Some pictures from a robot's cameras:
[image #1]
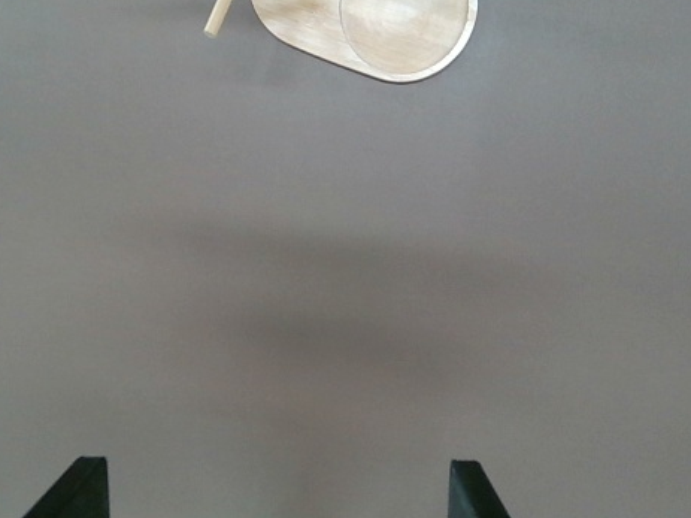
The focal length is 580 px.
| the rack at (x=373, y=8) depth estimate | 21.2 inches |
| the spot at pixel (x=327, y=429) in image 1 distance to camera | 26.0 inches |
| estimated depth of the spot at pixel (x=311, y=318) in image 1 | 24.7 inches |
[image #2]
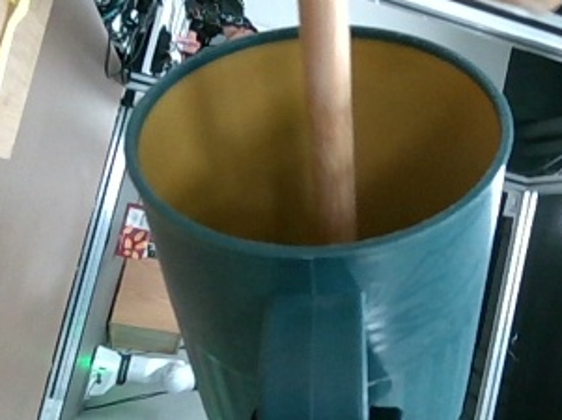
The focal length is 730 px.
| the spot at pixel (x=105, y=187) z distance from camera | 92.7 inches |
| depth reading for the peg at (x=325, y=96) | 5.7 inches |
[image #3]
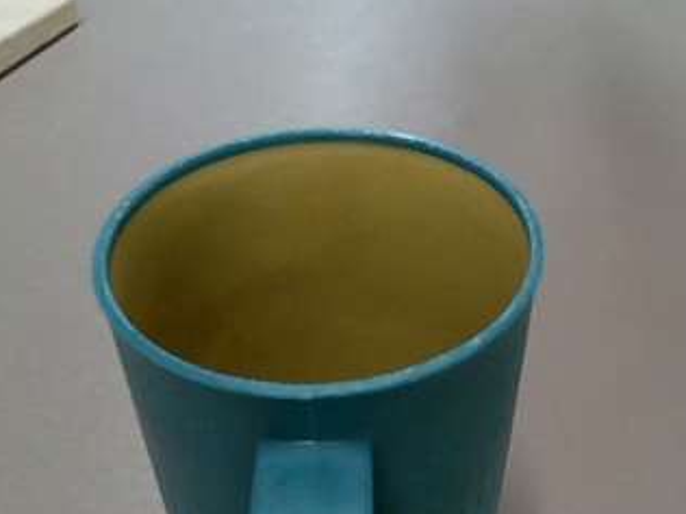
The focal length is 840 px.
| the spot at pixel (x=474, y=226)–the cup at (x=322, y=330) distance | 1.8 inches |
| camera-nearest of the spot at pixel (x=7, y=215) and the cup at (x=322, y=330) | The cup at (x=322, y=330) |
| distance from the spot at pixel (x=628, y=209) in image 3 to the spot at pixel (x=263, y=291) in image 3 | 10.6 inches |
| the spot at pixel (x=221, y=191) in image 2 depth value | 7.2 inches |
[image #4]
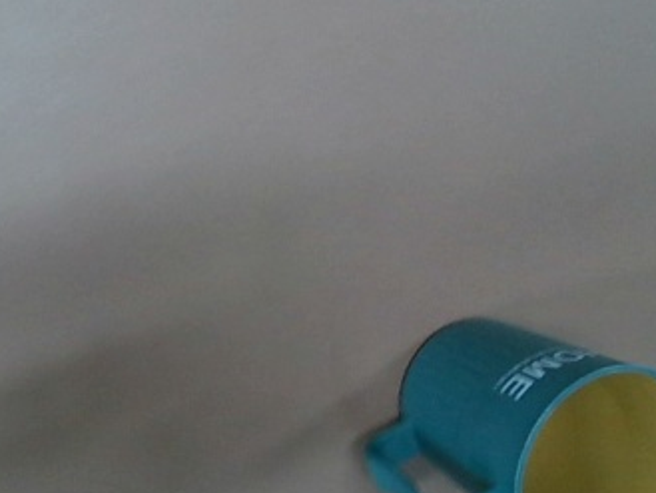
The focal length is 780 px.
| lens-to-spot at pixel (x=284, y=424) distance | 13.8 inches |
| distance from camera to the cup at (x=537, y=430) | 11.5 inches |
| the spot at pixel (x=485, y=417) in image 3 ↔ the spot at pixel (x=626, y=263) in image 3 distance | 9.4 inches |
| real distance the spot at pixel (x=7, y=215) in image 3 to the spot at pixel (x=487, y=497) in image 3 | 9.3 inches |
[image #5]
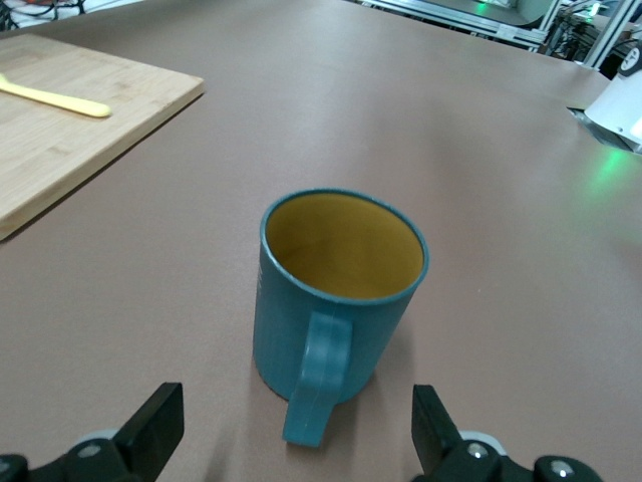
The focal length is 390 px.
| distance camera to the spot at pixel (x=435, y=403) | 5.2 inches |
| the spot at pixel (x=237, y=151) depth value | 16.2 inches |
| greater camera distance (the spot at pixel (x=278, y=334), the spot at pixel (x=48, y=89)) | The spot at pixel (x=48, y=89) |
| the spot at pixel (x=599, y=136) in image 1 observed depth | 22.2 inches |
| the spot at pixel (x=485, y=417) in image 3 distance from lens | 5.5 inches |
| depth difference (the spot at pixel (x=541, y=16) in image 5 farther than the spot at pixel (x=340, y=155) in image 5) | 51.8 inches |
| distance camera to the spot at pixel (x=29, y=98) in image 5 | 14.7 inches |
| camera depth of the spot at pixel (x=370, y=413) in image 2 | 6.1 inches |
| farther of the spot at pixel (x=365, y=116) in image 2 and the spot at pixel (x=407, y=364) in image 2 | The spot at pixel (x=365, y=116) in image 2 |
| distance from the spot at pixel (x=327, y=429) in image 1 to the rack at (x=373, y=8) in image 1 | 17.6 inches |
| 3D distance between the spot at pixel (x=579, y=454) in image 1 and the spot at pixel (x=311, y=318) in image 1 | 13.0 inches |
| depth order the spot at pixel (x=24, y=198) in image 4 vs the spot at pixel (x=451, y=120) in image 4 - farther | The spot at pixel (x=451, y=120) in image 4 |
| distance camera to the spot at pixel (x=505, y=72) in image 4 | 14.5 inches |
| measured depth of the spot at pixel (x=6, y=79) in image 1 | 22.9 inches |
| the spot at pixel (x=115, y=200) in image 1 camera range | 23.9 inches |
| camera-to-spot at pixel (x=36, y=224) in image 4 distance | 11.7 inches |
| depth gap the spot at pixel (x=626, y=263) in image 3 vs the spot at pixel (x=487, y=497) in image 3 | 7.8 inches |
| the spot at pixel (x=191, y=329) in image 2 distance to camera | 6.3 inches |
